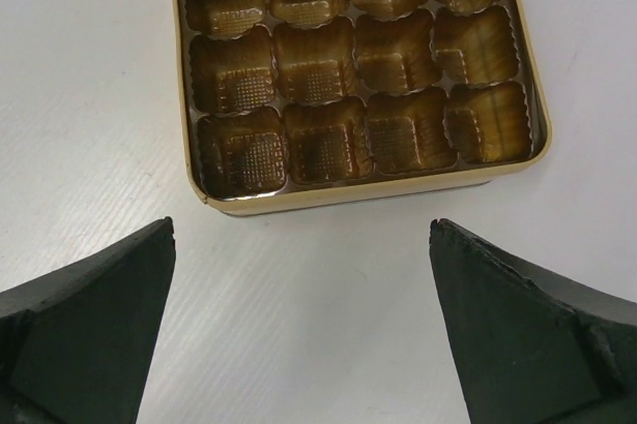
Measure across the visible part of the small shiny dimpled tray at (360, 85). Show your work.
Real span ≈ 18.2 cm
Edges: (181, 73), (529, 47)
Span in pixels = sqrt((529 - 181)^2 + (73 - 47)^2) = 349 px
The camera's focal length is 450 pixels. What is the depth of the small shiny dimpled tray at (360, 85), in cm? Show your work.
Depth = focal length * real span / span in pixels = 450 * 18.2 / 349 = 23.5 cm
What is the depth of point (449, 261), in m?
0.129
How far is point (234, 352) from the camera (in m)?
0.255
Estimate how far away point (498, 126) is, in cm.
25.5
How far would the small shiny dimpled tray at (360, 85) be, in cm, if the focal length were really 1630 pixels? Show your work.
Depth = focal length * real span / span in pixels = 1630 * 18.2 / 349 = 85.0 cm
